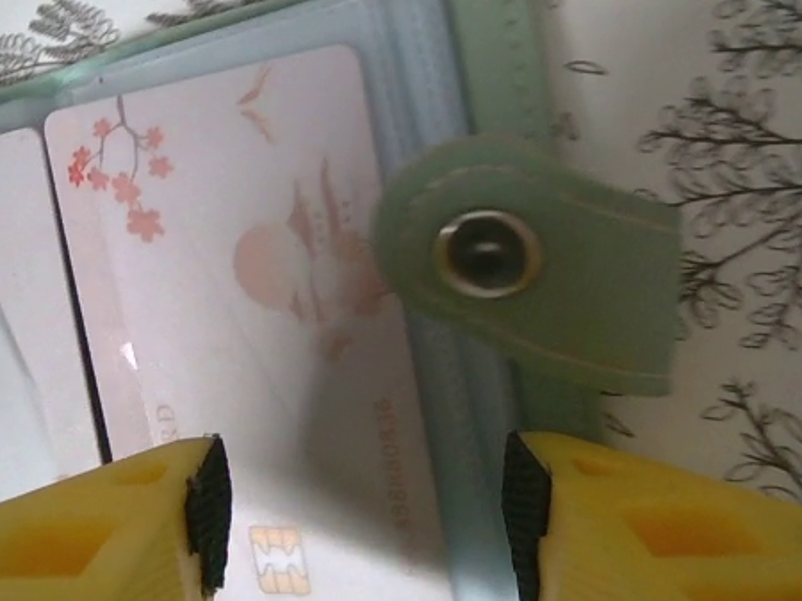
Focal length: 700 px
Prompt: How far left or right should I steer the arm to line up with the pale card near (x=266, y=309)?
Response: 1.5 cm to the left.

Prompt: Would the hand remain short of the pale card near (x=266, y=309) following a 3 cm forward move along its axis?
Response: Nope.

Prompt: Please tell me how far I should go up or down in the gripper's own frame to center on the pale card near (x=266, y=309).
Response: 1.4 cm up.

